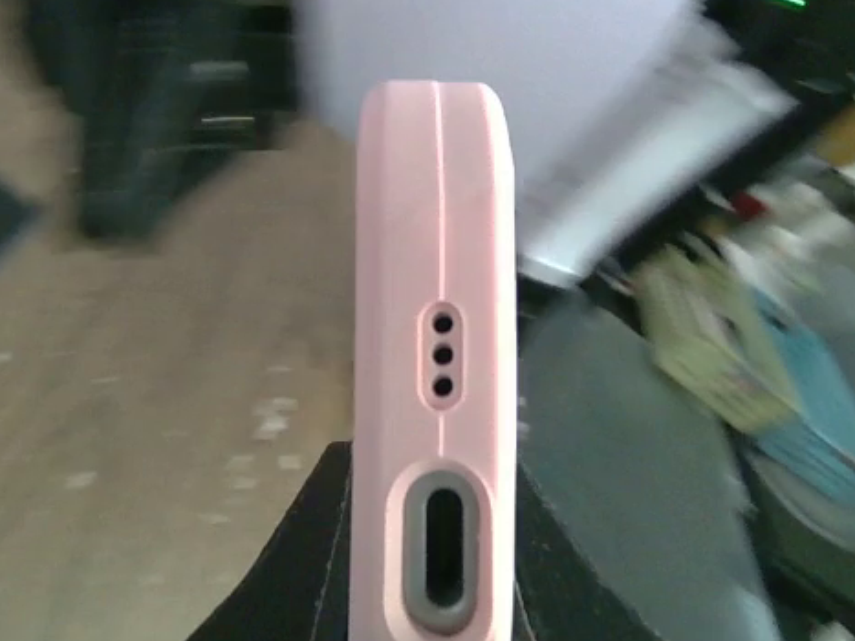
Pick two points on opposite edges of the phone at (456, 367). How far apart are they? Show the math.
True span: about 1.4 cm
Edge pixels: (355, 366), (514, 369)
Apparent span = sqrt((514 - 355)^2 + (369 - 366)^2) = 159 px
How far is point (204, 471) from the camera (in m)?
0.411
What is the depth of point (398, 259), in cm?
6.3
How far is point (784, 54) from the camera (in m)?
0.378
